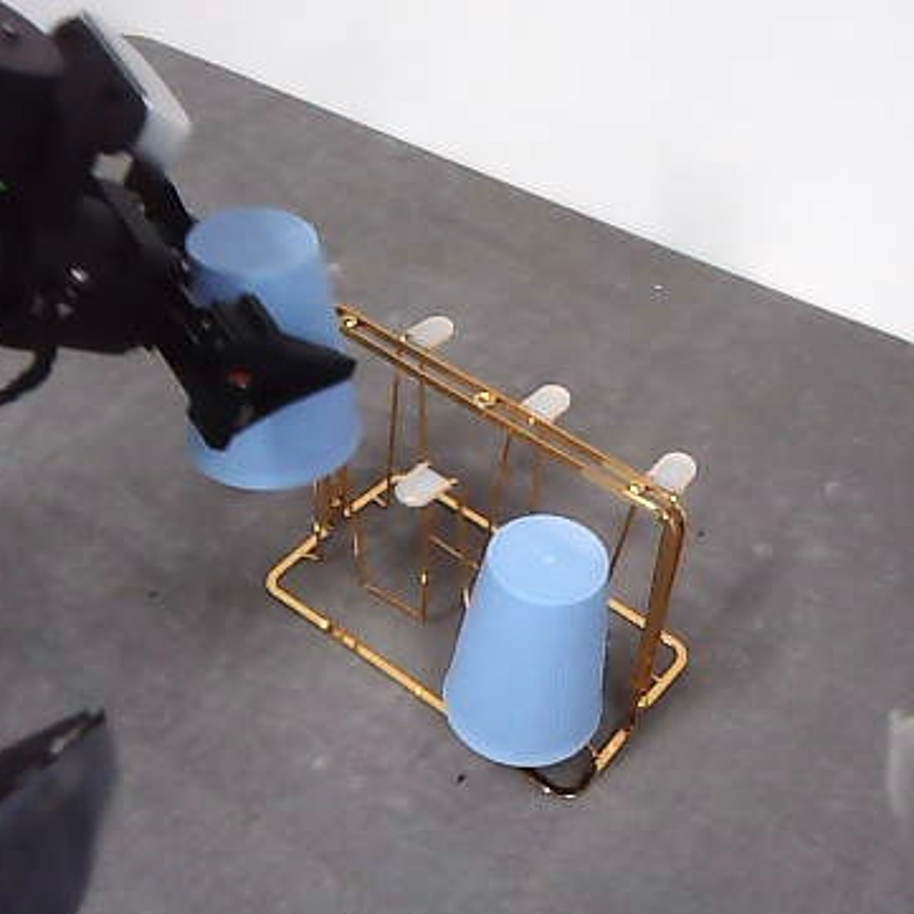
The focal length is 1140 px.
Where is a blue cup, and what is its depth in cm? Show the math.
Location: (522, 689)
Endpoints: (459, 636), (603, 644)
Apparent size = sqrt((603 - 459)**2 + (644 - 636)**2) = 144 px
Real size ~ 6.8 cm
Depth = focal length * real size / apparent size = 1140 * 6.8 / 144 = 53.8 cm
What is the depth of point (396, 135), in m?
1.037
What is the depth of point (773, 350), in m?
0.868
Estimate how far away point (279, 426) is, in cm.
51.9
